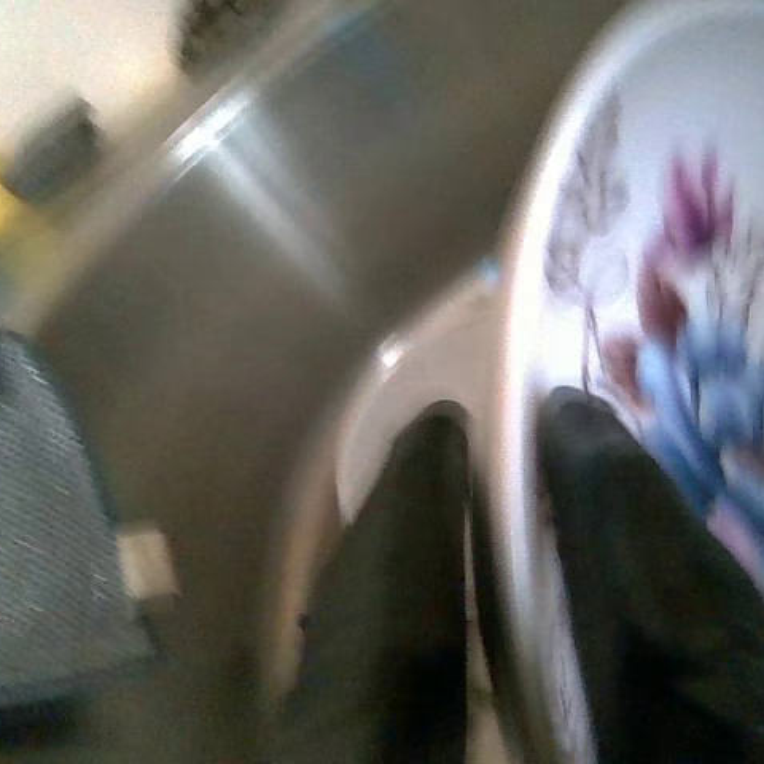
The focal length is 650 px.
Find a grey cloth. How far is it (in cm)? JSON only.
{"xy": [38, 619], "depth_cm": 21.8}
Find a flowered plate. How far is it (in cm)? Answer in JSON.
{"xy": [731, 247], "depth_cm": 14.0}
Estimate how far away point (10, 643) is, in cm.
20.7
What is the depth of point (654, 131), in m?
0.12
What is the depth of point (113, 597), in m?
0.25
